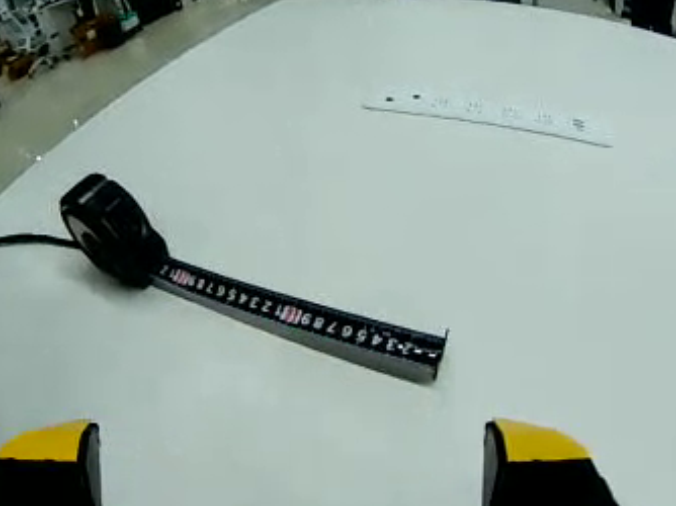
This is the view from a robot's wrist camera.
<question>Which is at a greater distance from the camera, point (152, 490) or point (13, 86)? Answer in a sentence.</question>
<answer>Point (13, 86) is further.</answer>
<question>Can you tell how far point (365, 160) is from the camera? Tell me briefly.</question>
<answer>Estimated at 41.0 centimeters.</answer>
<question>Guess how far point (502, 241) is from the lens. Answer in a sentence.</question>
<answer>The camera is 32.0 centimeters from point (502, 241).</answer>
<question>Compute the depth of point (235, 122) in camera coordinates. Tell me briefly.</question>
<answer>About 50.2 centimeters.</answer>
